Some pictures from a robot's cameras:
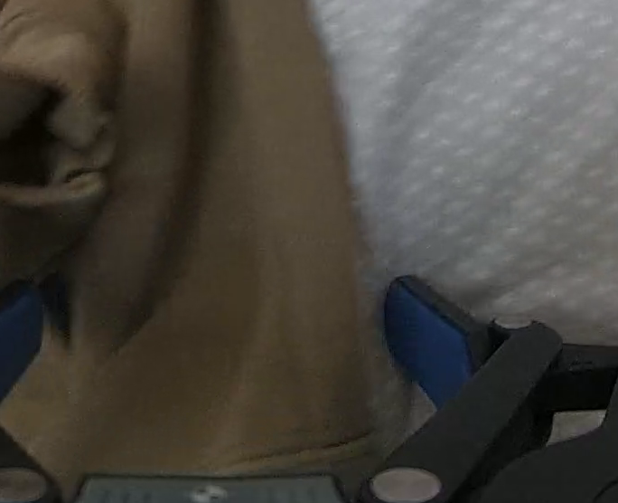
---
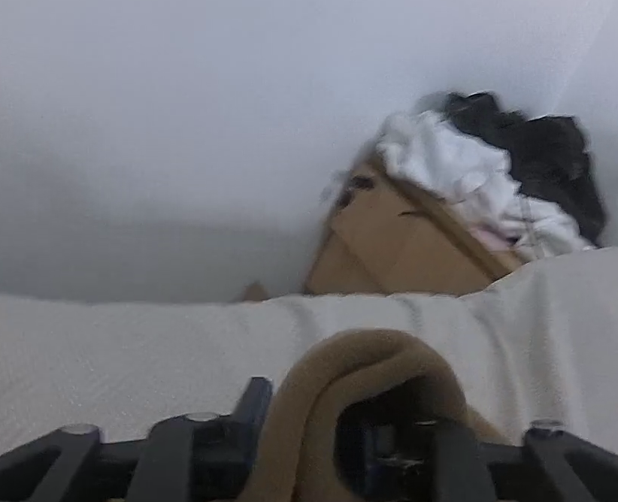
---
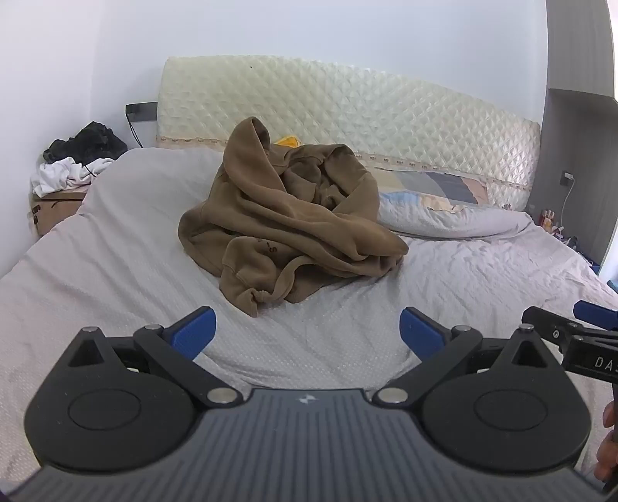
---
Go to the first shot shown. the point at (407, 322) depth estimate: 13.1 cm.
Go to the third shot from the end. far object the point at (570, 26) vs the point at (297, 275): The point at (297, 275).
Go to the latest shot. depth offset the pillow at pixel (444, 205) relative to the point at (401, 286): 32.3 cm.
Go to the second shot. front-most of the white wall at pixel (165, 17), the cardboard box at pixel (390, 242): The white wall.
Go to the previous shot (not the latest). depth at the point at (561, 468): 8.0 cm.
